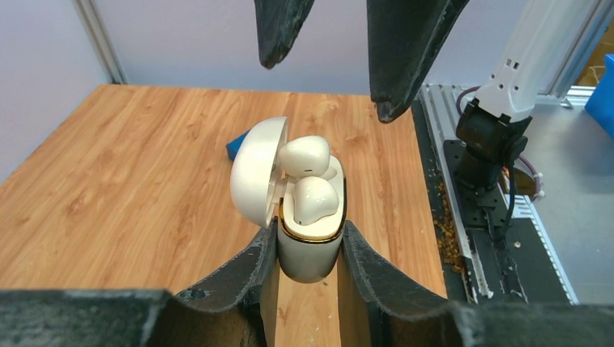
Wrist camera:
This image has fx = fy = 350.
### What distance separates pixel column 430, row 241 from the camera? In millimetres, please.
~492 millimetres

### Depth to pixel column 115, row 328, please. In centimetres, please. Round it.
~3 centimetres

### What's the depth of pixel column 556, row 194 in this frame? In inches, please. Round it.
~22 inches

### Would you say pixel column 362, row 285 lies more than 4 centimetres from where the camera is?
yes

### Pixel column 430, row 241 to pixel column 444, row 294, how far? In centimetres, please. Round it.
~8 centimetres

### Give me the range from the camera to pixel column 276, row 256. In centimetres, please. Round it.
~11 centimetres

